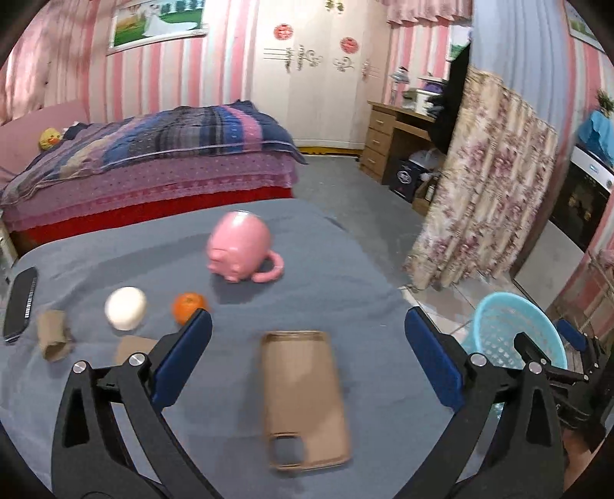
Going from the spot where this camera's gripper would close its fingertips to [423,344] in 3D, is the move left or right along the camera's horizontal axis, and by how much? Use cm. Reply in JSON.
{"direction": "right", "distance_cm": 4.9}

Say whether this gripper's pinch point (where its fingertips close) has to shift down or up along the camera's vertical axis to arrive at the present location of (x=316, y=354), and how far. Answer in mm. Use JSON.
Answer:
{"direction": "down", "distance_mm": 81}

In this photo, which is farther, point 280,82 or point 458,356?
point 280,82

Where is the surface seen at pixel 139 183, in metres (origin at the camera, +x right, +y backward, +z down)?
(-0.816, -0.922, -0.296)

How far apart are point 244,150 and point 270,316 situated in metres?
0.969

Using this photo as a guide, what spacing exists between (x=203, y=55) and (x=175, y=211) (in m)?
2.307

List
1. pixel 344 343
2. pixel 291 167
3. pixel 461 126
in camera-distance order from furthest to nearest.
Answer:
pixel 291 167 > pixel 461 126 > pixel 344 343

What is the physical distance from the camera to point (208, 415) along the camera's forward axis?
0.162 m

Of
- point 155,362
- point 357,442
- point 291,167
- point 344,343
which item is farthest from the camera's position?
point 291,167

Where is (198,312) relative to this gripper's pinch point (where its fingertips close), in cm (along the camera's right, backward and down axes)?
(-5.0, 3.2, -0.3)

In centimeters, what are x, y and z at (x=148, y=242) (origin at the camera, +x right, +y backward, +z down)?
(-25.4, -32.1, -0.3)

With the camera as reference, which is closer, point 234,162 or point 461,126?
point 461,126

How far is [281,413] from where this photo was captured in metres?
0.175

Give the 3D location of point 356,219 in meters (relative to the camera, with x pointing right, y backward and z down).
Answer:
(0.323, -1.513, -0.162)

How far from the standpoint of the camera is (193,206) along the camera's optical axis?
3.608 feet

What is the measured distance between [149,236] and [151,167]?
82.0 centimetres

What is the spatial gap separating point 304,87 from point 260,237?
2447 millimetres

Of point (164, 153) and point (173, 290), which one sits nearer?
point (173, 290)

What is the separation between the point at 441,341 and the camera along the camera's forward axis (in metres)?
0.074

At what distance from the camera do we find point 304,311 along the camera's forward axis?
0.909 feet

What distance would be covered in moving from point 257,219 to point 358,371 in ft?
0.727

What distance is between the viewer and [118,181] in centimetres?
86.3

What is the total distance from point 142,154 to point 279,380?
114.9 cm

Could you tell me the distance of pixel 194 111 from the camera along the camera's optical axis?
1.685 meters

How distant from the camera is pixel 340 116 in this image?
243.7 centimetres

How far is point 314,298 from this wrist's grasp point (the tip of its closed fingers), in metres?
0.167

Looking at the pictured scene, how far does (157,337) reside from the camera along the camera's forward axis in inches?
8.50
